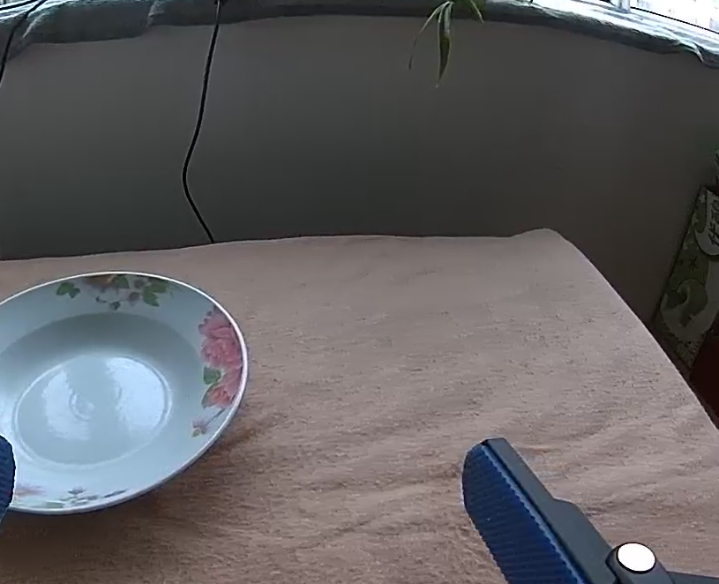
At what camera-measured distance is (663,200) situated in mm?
686

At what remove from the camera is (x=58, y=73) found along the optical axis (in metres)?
0.429

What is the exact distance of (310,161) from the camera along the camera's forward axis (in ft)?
1.769

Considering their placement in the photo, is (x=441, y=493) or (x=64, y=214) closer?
(x=441, y=493)

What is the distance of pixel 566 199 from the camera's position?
646 millimetres

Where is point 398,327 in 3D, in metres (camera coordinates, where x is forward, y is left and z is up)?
(0.353, -0.026, -0.023)

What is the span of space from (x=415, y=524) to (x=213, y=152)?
15.98 inches

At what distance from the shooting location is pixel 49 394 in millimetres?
266

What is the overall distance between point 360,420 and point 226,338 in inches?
3.33

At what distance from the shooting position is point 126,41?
43.3cm

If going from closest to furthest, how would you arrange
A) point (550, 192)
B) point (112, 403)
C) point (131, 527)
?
1. point (131, 527)
2. point (112, 403)
3. point (550, 192)

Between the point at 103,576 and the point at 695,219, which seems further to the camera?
the point at 695,219

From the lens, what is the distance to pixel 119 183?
499mm

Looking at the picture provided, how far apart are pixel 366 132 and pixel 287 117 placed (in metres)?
0.083

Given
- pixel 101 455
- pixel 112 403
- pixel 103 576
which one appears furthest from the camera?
pixel 112 403

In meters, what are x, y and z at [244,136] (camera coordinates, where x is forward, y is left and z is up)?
(0.508, 0.108, 0.153)

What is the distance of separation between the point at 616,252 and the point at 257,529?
665 mm

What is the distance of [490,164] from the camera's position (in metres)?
0.593

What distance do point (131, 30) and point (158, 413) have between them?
36.4cm

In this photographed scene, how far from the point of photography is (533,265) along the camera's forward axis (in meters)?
0.432

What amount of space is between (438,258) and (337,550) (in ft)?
0.859

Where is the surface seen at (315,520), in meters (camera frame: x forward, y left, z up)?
(0.229, 0.016, -0.102)

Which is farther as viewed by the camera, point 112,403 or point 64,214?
point 64,214
